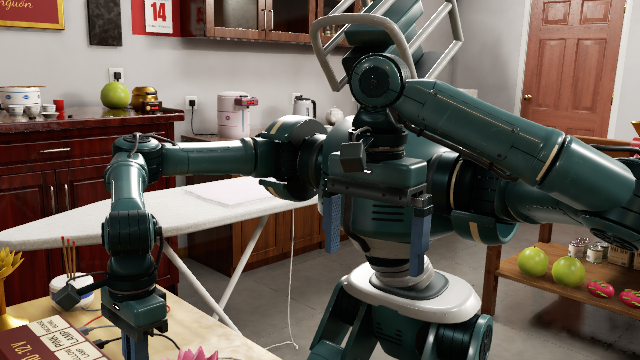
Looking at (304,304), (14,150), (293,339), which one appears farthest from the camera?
(304,304)

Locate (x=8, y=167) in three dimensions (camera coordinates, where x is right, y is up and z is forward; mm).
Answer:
(-1302, 52, 2250)

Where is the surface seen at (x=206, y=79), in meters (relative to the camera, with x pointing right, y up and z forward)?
(-0.733, 0.649, 3.477)

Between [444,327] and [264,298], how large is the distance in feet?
6.574

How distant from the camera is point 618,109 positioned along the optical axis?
448.9cm

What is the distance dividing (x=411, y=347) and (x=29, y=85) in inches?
96.99

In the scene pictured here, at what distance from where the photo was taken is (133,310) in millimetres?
713

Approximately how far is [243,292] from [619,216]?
8.870 ft

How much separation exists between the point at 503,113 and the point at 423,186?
120 mm

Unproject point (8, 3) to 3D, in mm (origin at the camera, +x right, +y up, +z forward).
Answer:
(-1498, 849, 2589)

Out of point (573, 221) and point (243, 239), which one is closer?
point (573, 221)

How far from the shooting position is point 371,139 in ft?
1.944

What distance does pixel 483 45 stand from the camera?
5.252 m

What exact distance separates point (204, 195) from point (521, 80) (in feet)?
13.701

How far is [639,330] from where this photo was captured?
2.741 metres

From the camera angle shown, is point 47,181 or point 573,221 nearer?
point 573,221

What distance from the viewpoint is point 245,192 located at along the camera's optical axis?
5.587 feet

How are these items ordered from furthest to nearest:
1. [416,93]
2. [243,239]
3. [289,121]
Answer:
1. [243,239]
2. [289,121]
3. [416,93]

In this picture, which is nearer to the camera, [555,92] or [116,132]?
[116,132]

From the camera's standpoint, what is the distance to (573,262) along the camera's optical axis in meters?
2.557

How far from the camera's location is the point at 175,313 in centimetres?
106.5

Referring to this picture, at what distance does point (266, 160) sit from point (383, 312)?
40.2 centimetres

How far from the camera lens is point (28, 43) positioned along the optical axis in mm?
2707
